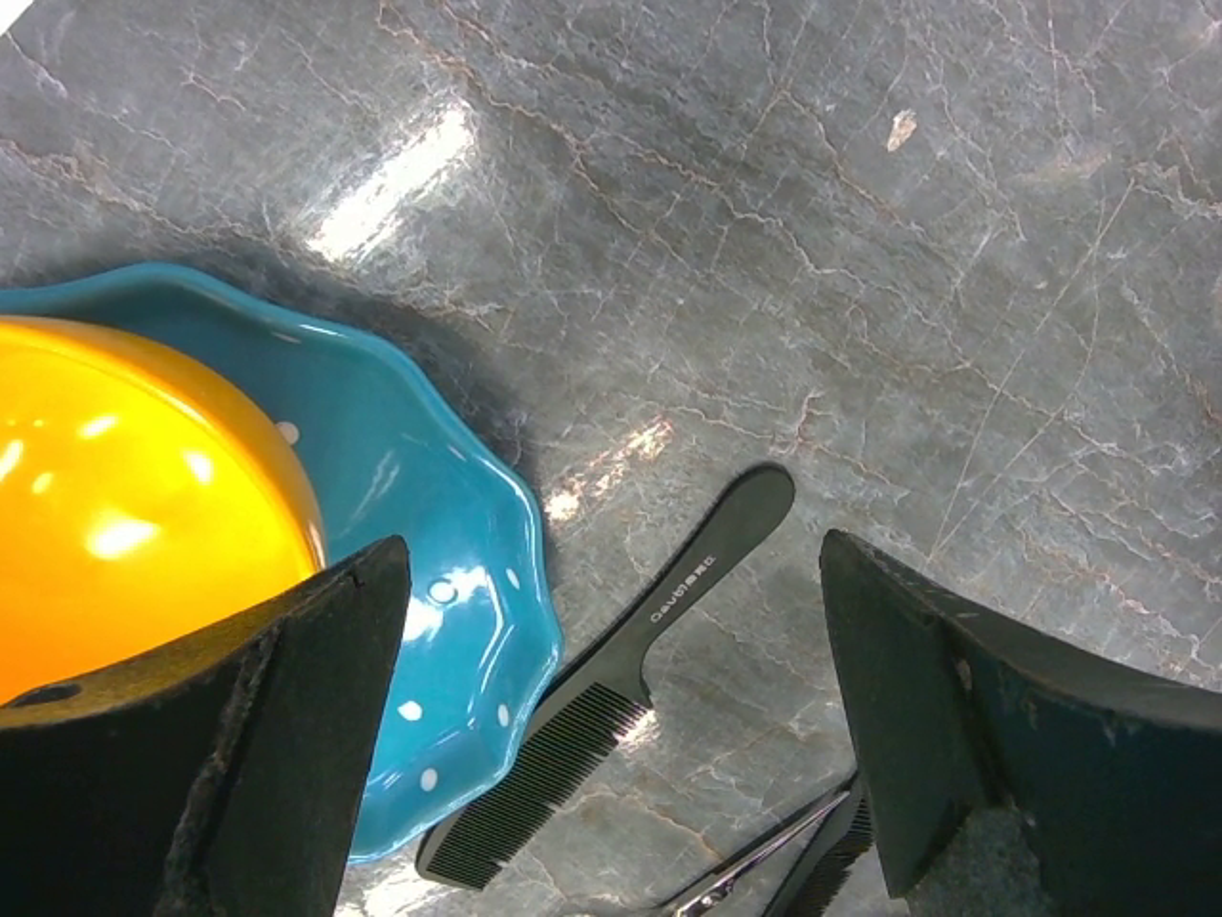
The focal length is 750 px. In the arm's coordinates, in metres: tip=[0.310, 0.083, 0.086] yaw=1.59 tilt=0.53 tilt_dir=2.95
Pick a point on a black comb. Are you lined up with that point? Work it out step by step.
Black comb: pixel (596, 702)
Going straight down, the gripper lands at: (585, 432)
Error right in the picture: about 0.002 m
Error up in the picture: about -0.099 m
Picture right, in the arm's axes = (cos(yaw), sin(yaw)) = (cos(1.59), sin(1.59)) = (-0.019, 1.000)
Picture up, in the arm's axes = (-sin(yaw), cos(yaw)) = (-1.000, -0.019)
Move = error right * picture right + error up * picture up = 0.002 * (-0.019, 1.000) + (-0.099) * (-1.000, -0.019) = (0.099, 0.004) m
New position = tip + move = (0.310, 0.083) + (0.099, 0.004) = (0.409, 0.087) m
Distance to move = sqrt(0.099^2 + 0.004^2) = 0.099 m
Lined up (within 0.02 m)? 0.099 >= 0.02, so no
